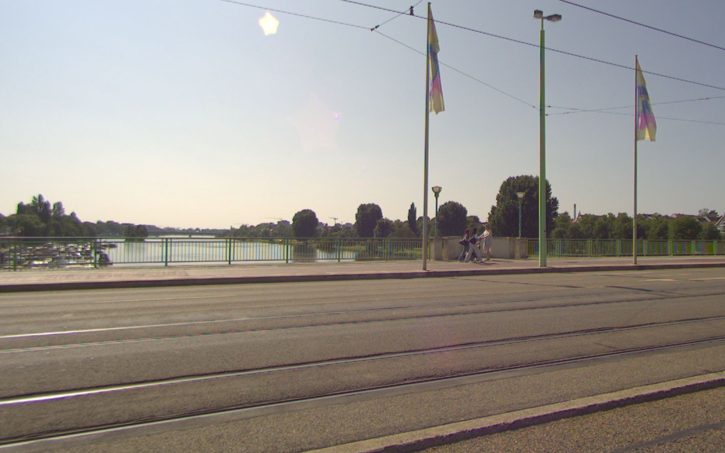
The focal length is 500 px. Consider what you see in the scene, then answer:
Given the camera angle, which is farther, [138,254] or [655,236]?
[655,236]

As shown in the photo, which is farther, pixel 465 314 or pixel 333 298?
pixel 333 298

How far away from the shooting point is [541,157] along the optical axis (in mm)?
21421

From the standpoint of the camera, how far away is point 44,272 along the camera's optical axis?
15.0m

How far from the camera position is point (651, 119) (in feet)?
76.5

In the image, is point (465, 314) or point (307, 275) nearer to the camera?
point (465, 314)

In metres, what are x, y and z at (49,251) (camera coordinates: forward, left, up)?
(18.44, 11.04, -0.83)

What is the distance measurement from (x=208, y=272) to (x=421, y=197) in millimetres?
8114

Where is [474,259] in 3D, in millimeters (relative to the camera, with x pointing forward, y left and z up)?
(21676, -4955, -1409)

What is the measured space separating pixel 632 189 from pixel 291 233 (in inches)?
656

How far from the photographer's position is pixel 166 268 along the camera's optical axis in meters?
16.9

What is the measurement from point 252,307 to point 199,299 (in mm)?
2302

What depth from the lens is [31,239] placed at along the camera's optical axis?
1829cm

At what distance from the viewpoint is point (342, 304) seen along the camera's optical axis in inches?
356

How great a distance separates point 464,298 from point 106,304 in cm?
707

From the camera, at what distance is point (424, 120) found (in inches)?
750

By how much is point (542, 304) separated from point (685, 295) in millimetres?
3823

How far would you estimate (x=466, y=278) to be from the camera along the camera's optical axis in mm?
15363

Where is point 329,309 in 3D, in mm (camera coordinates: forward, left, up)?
(8638, 560, -1359)

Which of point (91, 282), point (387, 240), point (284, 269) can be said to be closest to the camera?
point (91, 282)

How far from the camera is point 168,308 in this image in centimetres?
847

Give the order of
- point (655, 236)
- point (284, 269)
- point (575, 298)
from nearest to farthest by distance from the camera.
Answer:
1. point (575, 298)
2. point (284, 269)
3. point (655, 236)

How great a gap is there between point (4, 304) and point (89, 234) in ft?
30.5
